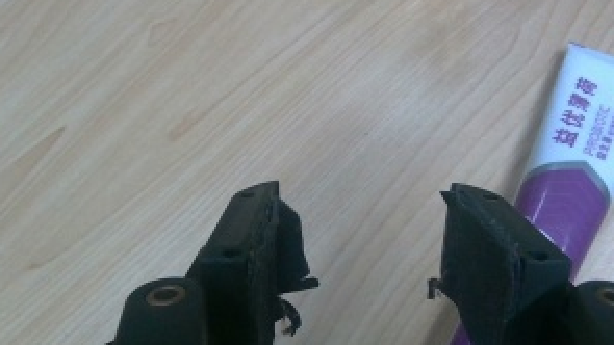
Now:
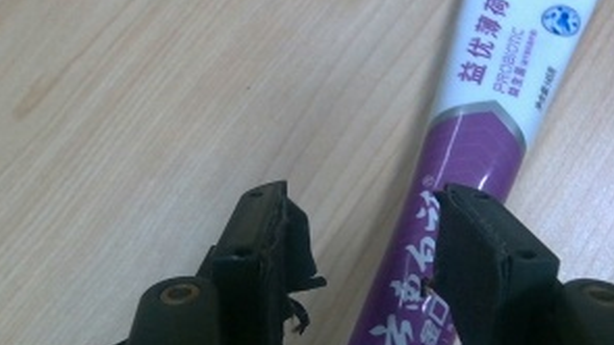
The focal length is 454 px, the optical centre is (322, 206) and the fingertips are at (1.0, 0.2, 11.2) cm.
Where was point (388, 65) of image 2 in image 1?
[486, 127]
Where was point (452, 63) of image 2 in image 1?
[547, 128]
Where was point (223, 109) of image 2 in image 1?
[344, 148]
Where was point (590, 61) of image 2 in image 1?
out of view
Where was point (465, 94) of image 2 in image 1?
[558, 154]
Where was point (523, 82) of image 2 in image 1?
[609, 148]
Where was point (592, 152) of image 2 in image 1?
out of view
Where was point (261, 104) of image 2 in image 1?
[376, 148]
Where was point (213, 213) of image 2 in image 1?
[327, 234]
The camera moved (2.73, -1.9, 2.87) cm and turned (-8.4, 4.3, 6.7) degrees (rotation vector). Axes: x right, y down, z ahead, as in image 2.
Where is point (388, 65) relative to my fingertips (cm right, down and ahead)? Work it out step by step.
In image 1: (486, 127)
Lens distortion: small
With the camera's turn undone = (486, 127) rotated by (8.4, -4.3, -6.7) degrees = (440, 42)
Shift in x = 440 − 388 = 52 px
Pixels from centre = 440 − 322 = 118 px
Depth = (focal length × move right − pixels from centre × move ahead) / shift = (454 × 2.73 − 118 × 2.87) / 52 = (1239.42 − 338.66) / 52 = 900.76 / 52 = 17.3 cm
Right of the camera = (x − centre x) × depth / focal length = (388 − 322) × 17.3 / 454 = 2.5 cm
Down from the camera = (y − centre y) × depth / focal length = (65 − 206) × 17.3 / 454 = -5.4 cm
Offset = (right, down, depth) − fingertips = (2.5, -5.4, 17.3) − (1.0, 0.2, 11.2) = (1.5, -5.6, 6.1) cm
Between the fingers? no
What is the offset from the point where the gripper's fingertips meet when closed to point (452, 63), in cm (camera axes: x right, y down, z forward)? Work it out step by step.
In image 1: (547, 128)
Lens distortion: small
With the camera's turn undone = (547, 128) rotated by (8.4, -4.3, -6.7) degrees = (500, 37)
Shift in x = 500 − 452 = 48 px
Pixels from centre = 500 − 322 = 178 px
Depth = (focal length × move right − pixels from centre × move ahead) / shift = (454 × 2.73 − 178 × 2.87) / 48 = (1239.42 − 510.86) / 48 = 728.56 / 48 = 15.2 cm
Right of the camera = (x − centre x) × depth / focal length = (452 − 322) × 15.2 / 454 = 4.4 cm
Down from the camera = (y − centre y) × depth / focal length = (63 − 206) × 15.2 / 454 = -4.8 cm
Offset = (right, down, depth) − fingertips = (4.4, -4.8, 15.2) − (1.0, 0.2, 11.2) = (3.4, -5.0, 4.0) cm
Between the fingers? no
